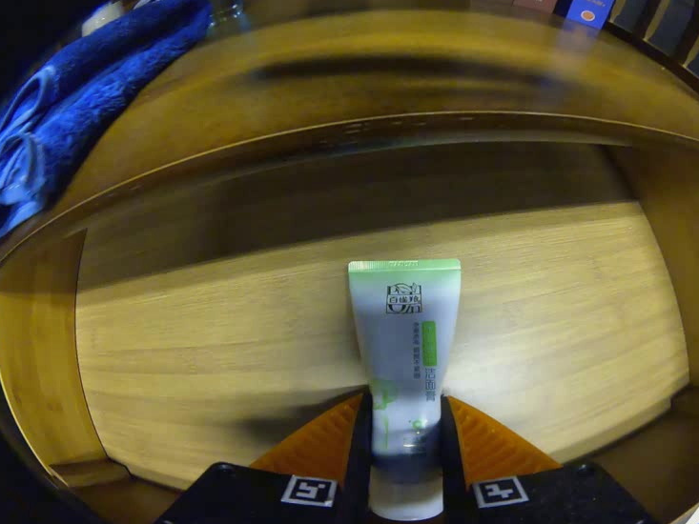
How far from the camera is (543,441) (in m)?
0.120

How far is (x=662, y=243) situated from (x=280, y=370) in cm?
27.2

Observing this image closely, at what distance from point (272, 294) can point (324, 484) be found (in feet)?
0.397

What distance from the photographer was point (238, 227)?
188 mm

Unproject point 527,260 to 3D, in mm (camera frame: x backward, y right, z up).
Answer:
(-156, 100, 2)

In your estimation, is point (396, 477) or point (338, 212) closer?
point (396, 477)

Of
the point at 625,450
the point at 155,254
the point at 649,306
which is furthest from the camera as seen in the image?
the point at 155,254

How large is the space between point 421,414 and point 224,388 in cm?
11.1

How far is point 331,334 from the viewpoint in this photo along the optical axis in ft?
0.517

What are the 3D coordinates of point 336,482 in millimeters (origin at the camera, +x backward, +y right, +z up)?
(-64, -7, -67)

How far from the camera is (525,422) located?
0.127 metres

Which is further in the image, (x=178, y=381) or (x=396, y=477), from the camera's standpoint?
(x=178, y=381)

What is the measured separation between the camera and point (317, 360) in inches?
6.08

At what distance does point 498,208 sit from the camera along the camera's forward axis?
168 millimetres

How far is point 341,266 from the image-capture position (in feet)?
0.554

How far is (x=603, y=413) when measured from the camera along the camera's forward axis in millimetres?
117

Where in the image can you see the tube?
[404, 342]

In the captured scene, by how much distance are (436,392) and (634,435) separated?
158 mm
